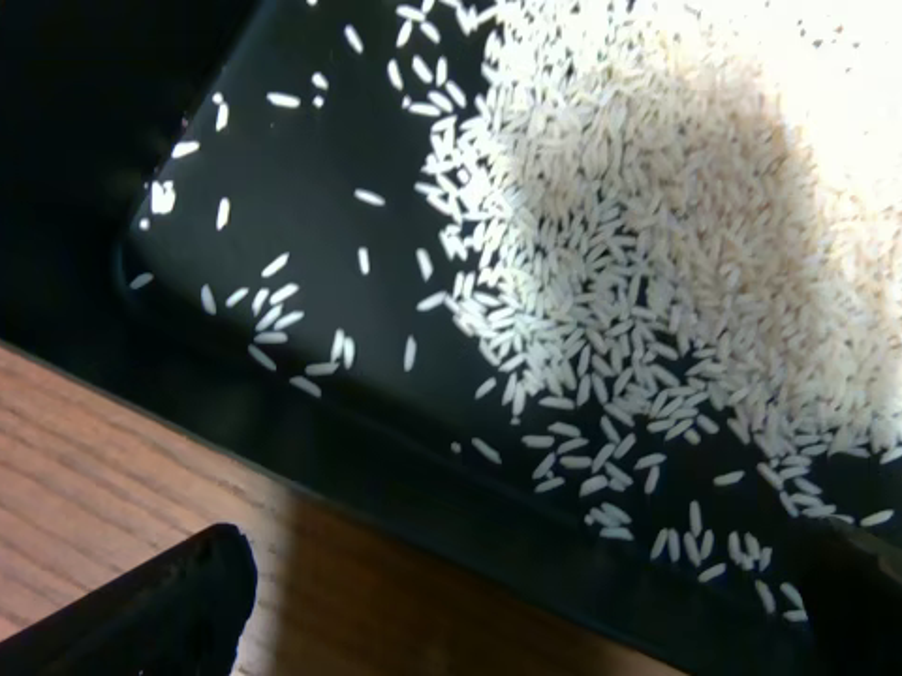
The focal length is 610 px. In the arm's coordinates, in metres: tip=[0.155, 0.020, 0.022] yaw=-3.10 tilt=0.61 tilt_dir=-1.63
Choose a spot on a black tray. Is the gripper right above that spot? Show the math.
Black tray: at (68, 92)
Where the gripper would land: (506, 528)
Error right in the image ≈ -0.083 m
Error up in the image ≈ 0.080 m
Image right, in the arm's axes = (cos(yaw), sin(yaw)) = (cos(-3.10), sin(-3.10)) = (-0.999, -0.042)
Image up, in the arm's axes = (-sin(yaw), cos(yaw)) = (0.042, -0.999)
Move = error right × image right + error up × image up = -0.083 × (-0.999, -0.042) + 0.080 × (0.042, -0.999) = (0.086, -0.076) m
New position = tip + move = (0.155, 0.020) + (0.086, -0.076) = (0.241, -0.056) m
Length of the move = √(0.086² + (-0.076)²) = 0.115 m
Lined up (within 0.02 m)? 0.115 ≥ 0.02, so no
